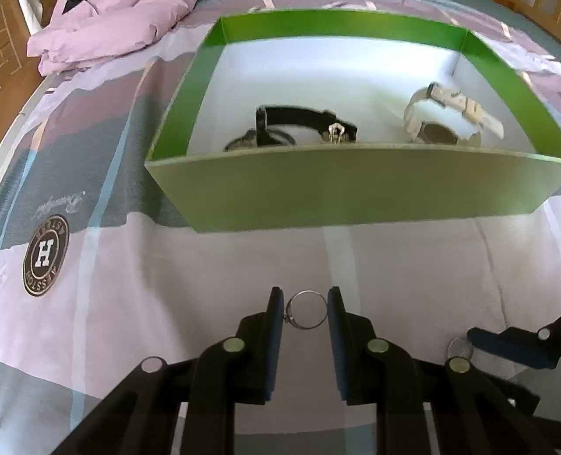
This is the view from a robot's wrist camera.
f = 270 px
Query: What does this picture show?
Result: Black gripper fingers are at a small metal ring on a striped cloth, in front of an open box.
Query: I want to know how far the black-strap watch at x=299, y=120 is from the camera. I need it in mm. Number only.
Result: 196
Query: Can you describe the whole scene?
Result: A striped cloth covers the surface, and an open green box with a white inside holds a dark-strapped item and a beige-strapped one that look like watches. In front of the box, two black gripper fingers are on either side of a thin ring, and another ring lies near a black object on the right. A round badge with an H is on the left, and some pink fabric is at the back.
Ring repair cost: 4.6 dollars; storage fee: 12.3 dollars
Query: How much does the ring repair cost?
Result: The ring repair costs 4.6 dollars.
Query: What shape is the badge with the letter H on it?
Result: Round, like a disc.
